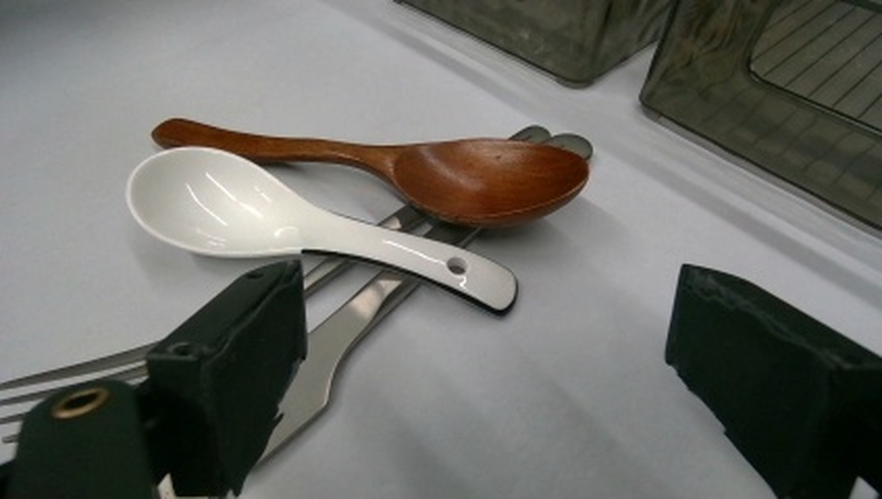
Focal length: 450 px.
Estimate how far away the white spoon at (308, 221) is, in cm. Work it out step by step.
Actual size ≈ 12.0 cm
Edge pixels: (128, 185), (478, 256)
Apparent size = √((478 − 128)² + (256 − 185)²) = 357 px
Depth = focal length × actual size ÷ apparent size = 450 × 12.0 ÷ 357 = 15.1 cm
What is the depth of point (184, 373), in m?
0.056
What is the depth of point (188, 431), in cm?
5.7
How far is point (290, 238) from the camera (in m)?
0.149
